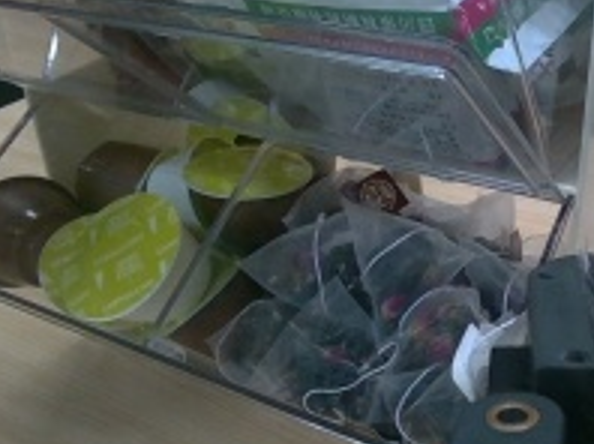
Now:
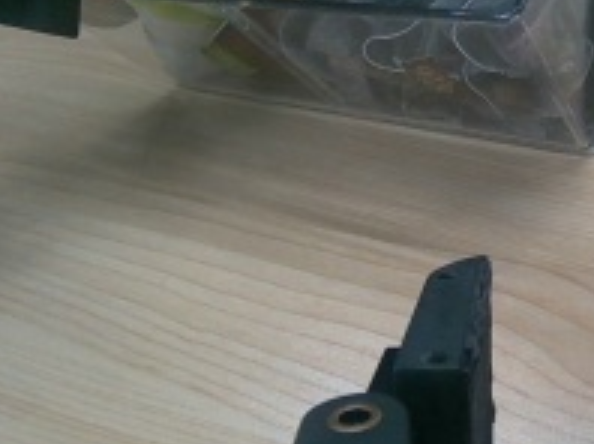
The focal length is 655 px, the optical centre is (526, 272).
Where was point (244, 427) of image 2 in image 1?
out of view
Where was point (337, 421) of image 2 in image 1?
on the gripper
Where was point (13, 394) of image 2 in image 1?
out of view
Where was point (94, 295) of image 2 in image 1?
out of view
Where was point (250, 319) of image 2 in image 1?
out of view
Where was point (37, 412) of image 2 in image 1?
out of view
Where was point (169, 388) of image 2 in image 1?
out of view
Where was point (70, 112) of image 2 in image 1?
out of view
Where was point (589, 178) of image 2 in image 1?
out of view
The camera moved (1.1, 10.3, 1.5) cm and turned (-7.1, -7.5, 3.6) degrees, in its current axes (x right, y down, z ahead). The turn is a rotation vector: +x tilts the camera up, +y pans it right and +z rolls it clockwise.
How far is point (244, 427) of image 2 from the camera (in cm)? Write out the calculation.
Same point in image 1: out of view, so can't triangulate
Depth ≈ 19.1 cm
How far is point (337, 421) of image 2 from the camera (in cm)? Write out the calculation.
Same point in image 1: it moves with the camera, so can't triangulate
Depth ≈ 7.1 cm
